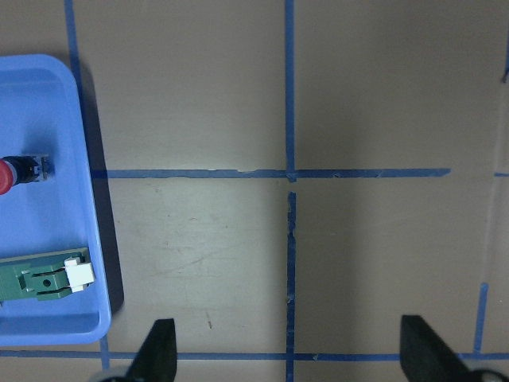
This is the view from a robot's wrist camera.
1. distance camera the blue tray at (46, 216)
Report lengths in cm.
43.1 centimeters
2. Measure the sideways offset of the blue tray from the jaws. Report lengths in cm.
left by 25.9 centimeters
